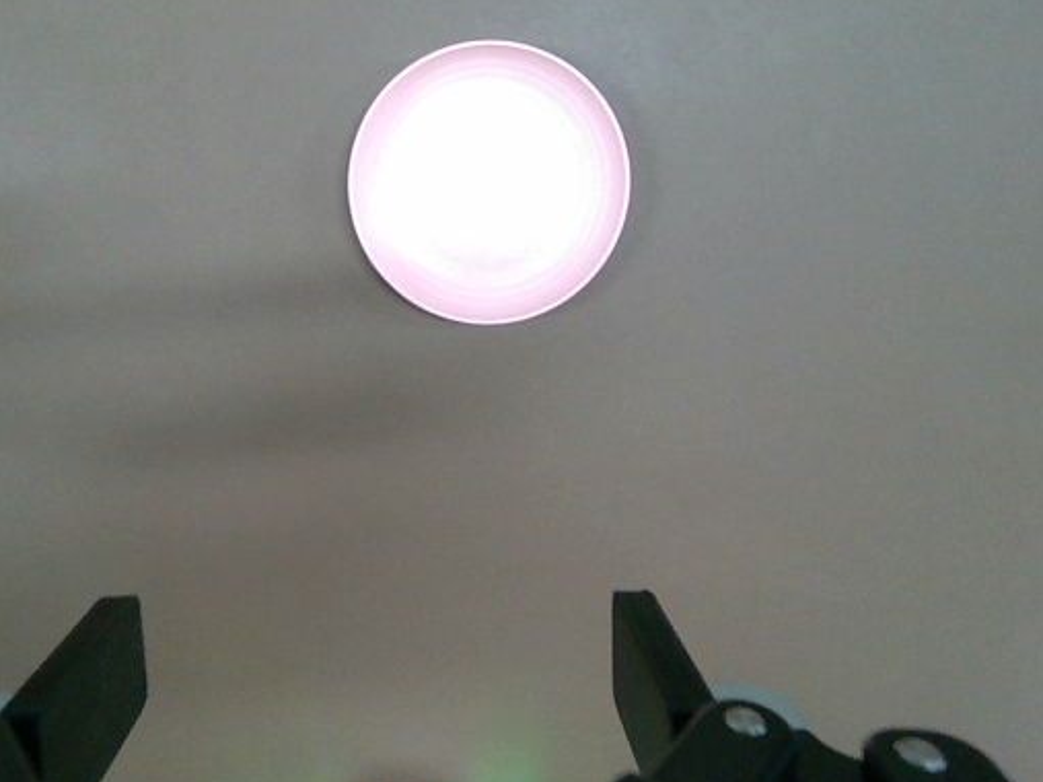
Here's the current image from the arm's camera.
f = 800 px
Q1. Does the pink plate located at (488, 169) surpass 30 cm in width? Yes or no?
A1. no

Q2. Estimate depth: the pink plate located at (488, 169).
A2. 22.3 in or so.

